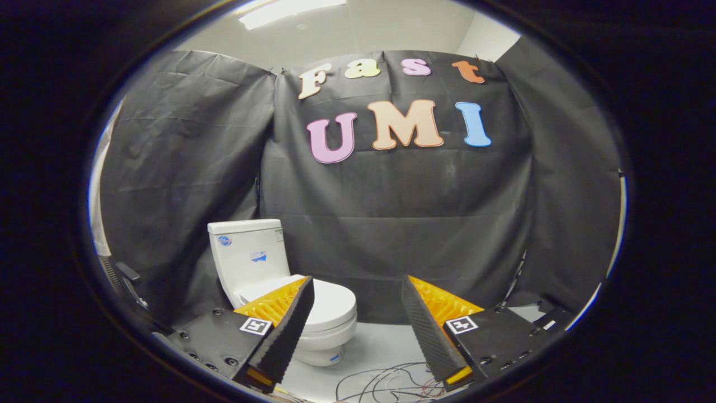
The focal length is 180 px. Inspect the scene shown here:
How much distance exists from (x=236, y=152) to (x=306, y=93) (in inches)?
23.56

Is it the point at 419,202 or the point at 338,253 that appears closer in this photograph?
the point at 419,202

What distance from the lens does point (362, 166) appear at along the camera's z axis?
0.86 metres

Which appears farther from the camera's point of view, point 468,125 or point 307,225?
point 307,225

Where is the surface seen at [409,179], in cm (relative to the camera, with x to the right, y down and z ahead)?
(21.2, -15.3, 80.4)

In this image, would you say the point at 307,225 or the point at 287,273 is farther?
the point at 307,225

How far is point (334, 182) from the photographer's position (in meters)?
0.90

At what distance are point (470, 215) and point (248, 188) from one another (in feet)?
3.90

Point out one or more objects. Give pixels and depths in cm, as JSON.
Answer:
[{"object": "white toilet", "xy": [262, 262], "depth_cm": 65.3}]

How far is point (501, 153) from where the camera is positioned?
0.68 metres

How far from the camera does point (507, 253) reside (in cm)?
70.2

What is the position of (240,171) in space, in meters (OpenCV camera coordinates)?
(-0.669, -0.234, 0.825)

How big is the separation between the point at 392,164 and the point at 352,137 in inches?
10.33

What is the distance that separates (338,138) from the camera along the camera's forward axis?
0.88 metres

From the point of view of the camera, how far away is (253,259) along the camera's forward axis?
2.023 ft

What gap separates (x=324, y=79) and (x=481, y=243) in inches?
54.89

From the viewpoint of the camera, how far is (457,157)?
0.74 m

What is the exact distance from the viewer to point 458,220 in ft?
2.53
